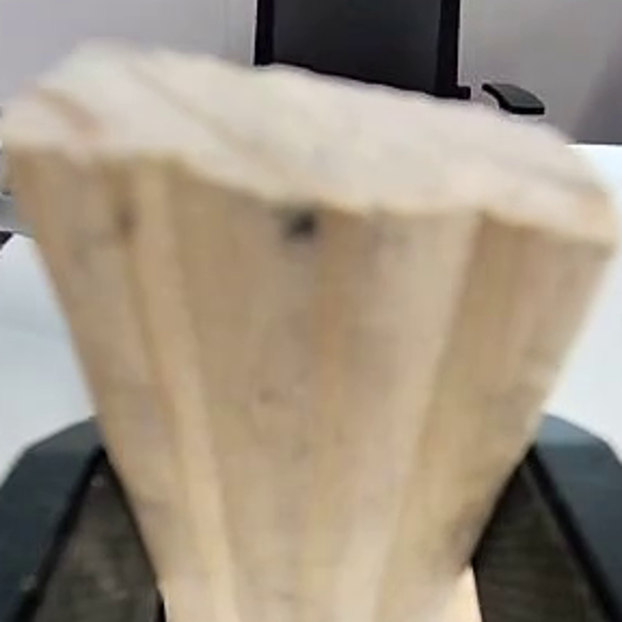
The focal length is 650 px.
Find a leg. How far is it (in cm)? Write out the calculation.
Location: (301, 430)
Opposite edges: (113, 464), (596, 286)
Apparent span = √((596 − 113)² + (464 − 286)²) = 515 px
True span ≈ 5.2 cm
Distance from the camera = focal length × true span / apparent span = 650 × 5.2 / 515 = 6.6 cm
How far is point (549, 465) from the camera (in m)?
0.067
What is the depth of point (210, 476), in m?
0.069
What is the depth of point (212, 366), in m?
0.061
